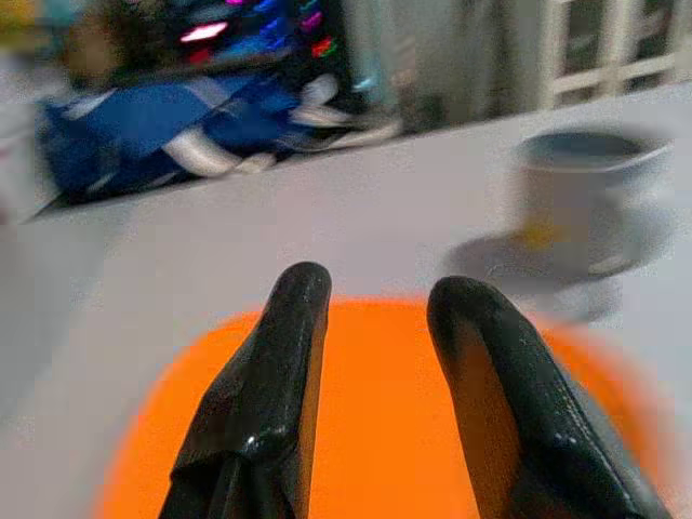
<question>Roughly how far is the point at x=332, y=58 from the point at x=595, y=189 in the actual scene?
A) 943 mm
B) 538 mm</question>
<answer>A) 943 mm</answer>
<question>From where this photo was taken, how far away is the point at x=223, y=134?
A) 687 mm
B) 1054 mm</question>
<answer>A) 687 mm</answer>
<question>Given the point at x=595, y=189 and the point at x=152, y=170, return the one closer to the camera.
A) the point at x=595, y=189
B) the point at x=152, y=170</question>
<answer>A) the point at x=595, y=189</answer>
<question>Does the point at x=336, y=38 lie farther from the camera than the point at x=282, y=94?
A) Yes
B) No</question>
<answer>A) Yes</answer>
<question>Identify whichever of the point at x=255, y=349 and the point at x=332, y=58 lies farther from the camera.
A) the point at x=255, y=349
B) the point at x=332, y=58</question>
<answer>B) the point at x=332, y=58</answer>
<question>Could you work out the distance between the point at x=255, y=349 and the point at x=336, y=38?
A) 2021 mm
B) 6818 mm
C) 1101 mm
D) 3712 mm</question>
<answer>C) 1101 mm</answer>
